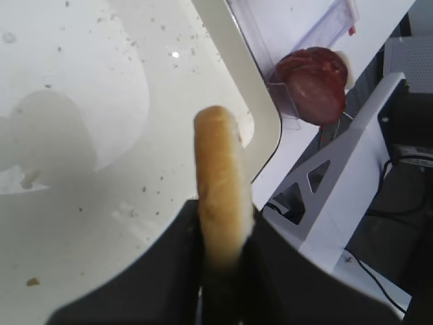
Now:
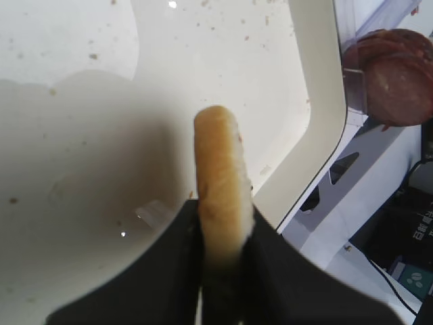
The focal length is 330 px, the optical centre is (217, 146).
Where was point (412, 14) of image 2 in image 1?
[350, 34]
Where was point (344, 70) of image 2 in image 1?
[269, 83]
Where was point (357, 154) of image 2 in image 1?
[328, 161]
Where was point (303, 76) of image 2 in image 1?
[239, 92]
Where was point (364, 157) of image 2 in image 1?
[335, 163]
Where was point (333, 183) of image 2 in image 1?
[314, 192]
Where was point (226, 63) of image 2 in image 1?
[161, 86]
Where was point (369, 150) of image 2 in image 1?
[338, 156]
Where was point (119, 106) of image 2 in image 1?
[73, 119]
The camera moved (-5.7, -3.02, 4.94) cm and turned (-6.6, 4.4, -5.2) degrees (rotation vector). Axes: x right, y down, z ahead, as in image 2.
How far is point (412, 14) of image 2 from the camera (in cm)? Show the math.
In image 1: (350, 34)
Lens distortion: small
Corrected for the turn = (350, 34) rotated by (6.6, -4.4, 5.2) degrees = (338, 6)
Shift in x = 338 - 412 = -74 px
Pixels from centre = 338 - 217 = 121 px
Depth = (focal length * move right - pixels from centre * move ahead) / shift = (330 * (-5.7) - 121 * 4.94) / (-74) = (-1881 - 597.74) / (-74) = -2478.74 / (-74) = 33.5 cm
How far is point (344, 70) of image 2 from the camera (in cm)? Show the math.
In image 1: (269, 83)
Lens distortion: small
Corrected for the turn = (269, 83) rotated by (6.6, -4.4, 5.2) degrees = (252, 47)
Shift in x = 252 - 344 = -92 px
Pixels from centre = 252 - 217 = 35 px
Depth = (focal length * move right - pixels from centre * move ahead) / shift = (330 * (-5.7) - 35 * 4.94) / (-92) = (-1881 - 172.9) / (-92) = -2053.9 / (-92) = 22.3 cm
